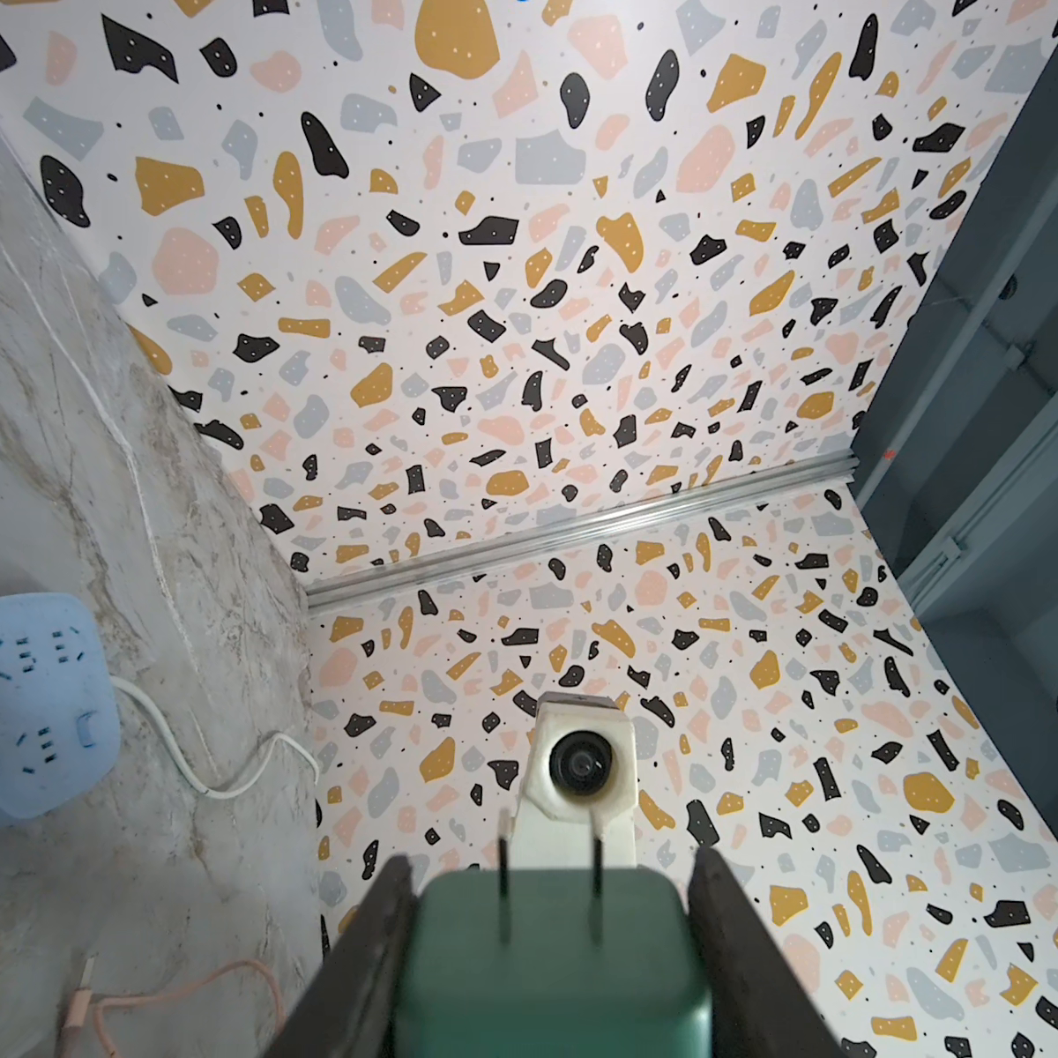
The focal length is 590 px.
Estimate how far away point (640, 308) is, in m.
0.71
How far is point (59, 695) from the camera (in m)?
0.30
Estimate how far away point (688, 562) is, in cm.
99.8
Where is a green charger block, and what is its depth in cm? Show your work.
Location: (547, 982)
Endpoints: (405, 963), (700, 963)
Apparent span = 700 - 405 = 295 px
Physical span ~ 3.8 cm
Depth = focal length * physical span / apparent span = 590 * 3.8 / 295 = 7.6 cm
